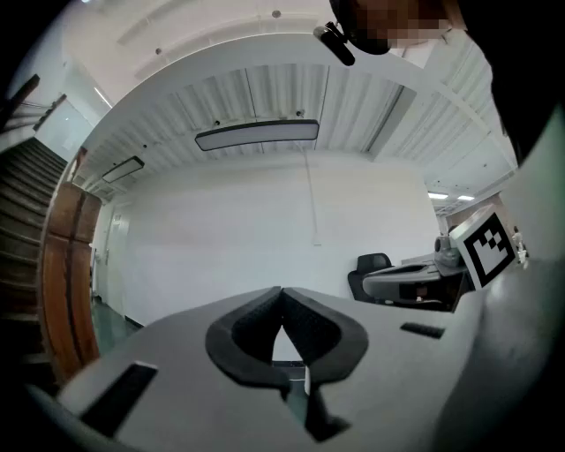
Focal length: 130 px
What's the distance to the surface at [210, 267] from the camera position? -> 135.6 cm
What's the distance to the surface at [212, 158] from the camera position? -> 187.2 cm
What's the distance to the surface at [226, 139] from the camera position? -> 115.9 cm
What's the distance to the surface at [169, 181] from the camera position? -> 185.5 cm
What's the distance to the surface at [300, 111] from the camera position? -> 126.6 cm
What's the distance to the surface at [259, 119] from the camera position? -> 134.1 cm
